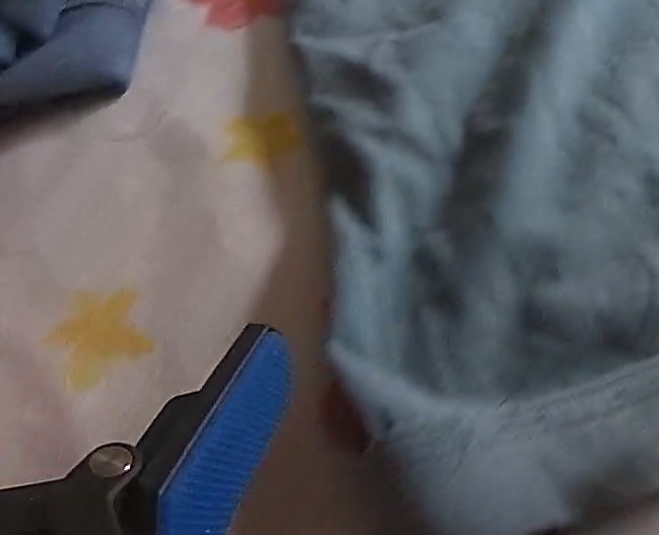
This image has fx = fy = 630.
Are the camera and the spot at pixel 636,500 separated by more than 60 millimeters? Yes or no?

yes

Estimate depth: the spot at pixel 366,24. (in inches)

roughly 7.7 inches

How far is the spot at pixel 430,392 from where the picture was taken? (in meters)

roughly 0.123 meters

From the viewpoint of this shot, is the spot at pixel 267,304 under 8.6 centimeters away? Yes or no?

no

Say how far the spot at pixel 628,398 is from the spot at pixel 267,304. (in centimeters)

roughly 8.3 centimeters

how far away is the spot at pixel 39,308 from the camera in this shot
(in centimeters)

roughly 15.7 centimeters

